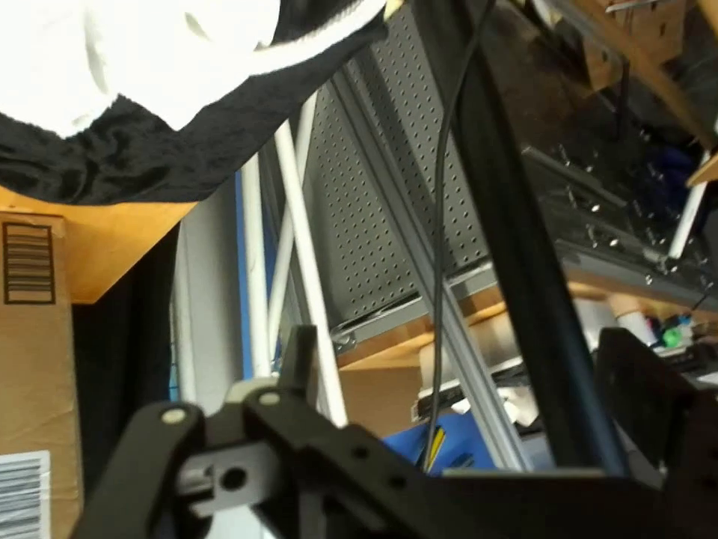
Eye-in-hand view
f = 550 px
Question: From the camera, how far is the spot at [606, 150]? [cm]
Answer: Somewhere near 147.8 centimeters.

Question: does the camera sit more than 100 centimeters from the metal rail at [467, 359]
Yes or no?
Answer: No.

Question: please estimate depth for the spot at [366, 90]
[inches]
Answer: It's about 41.9 inches away.

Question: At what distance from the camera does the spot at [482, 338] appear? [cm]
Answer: The depth is 90.9 centimeters.

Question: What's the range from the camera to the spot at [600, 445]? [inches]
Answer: Roughly 7.9 inches.

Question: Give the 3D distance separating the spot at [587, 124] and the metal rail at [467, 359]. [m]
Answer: roughly 0.904 meters

